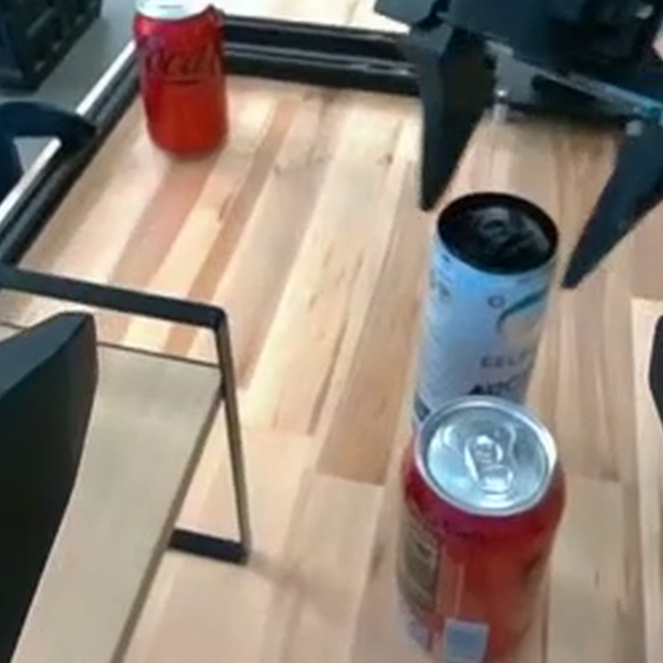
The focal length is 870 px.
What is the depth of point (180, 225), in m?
0.629
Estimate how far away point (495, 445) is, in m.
0.338
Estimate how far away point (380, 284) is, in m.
0.581
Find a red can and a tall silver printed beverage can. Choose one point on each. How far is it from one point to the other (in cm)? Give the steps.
Red can: at (487, 490), depth ≈ 32.3 cm
Tall silver printed beverage can: at (493, 252), depth ≈ 35.4 cm
Offset across the image ≈ 8.8 cm
Depth offset = 35.4 − 32.3 = 3.1 cm
Total distance = √(offset across the image² + depth offset²) = √(8.8² + 3.1²) = 9.3 cm
